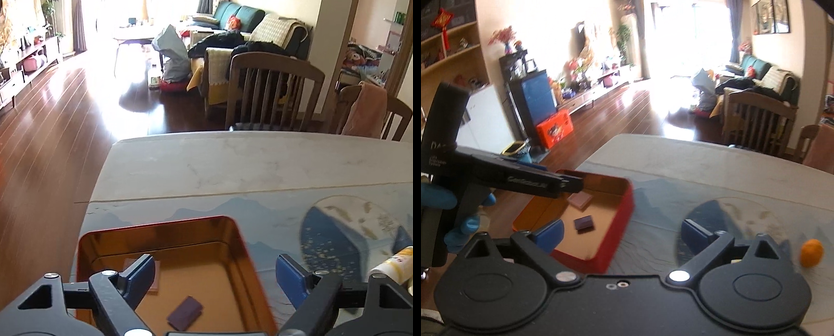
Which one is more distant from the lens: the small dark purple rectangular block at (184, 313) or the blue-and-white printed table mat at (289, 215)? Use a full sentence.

Of the small dark purple rectangular block at (184, 313) and the blue-and-white printed table mat at (289, 215), the more distant from the viewpoint is the blue-and-white printed table mat.

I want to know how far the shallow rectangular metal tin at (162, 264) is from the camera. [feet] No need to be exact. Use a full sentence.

The estimated depth of the shallow rectangular metal tin at (162, 264) from the camera is 1 ft.

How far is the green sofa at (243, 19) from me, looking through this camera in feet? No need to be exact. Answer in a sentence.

The distance from the camera to the green sofa at (243, 19) comes out to 9 ft.

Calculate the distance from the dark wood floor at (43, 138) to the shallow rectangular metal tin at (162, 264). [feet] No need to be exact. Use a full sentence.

The vector from the dark wood floor at (43, 138) to the shallow rectangular metal tin at (162, 264) has a length of 7 ft.

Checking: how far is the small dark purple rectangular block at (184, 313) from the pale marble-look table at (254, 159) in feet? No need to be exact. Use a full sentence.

The 3D distance between the small dark purple rectangular block at (184, 313) and the pale marble-look table at (254, 159) comes to 1 ft.

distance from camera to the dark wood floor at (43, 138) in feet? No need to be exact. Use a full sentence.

The z-distance from the camera to the dark wood floor at (43, 138) is 6 ft.

